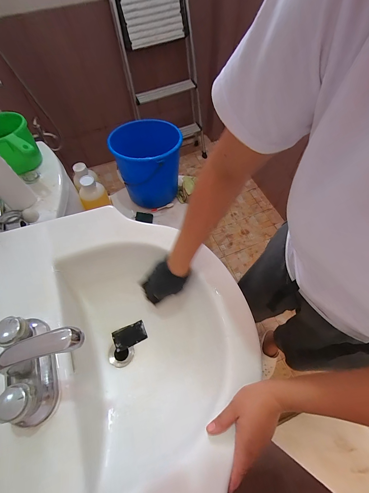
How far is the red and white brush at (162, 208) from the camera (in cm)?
95.2
